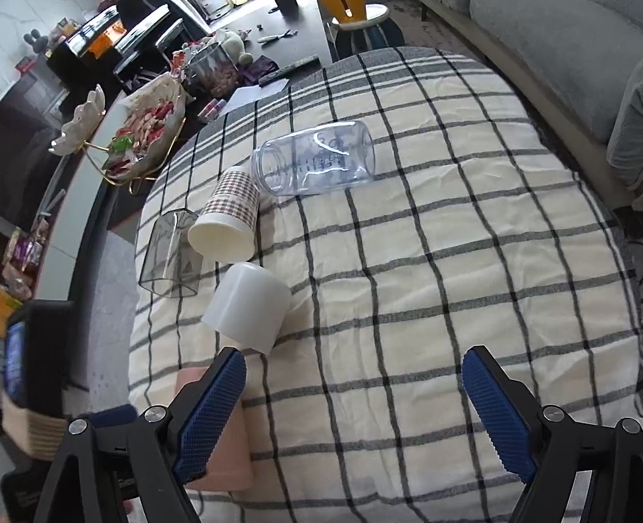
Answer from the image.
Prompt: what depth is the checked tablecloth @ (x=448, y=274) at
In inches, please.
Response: 9.6 in

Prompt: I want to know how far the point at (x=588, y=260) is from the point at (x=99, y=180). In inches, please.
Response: 83.3 in

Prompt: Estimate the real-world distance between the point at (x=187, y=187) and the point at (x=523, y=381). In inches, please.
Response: 19.3 in

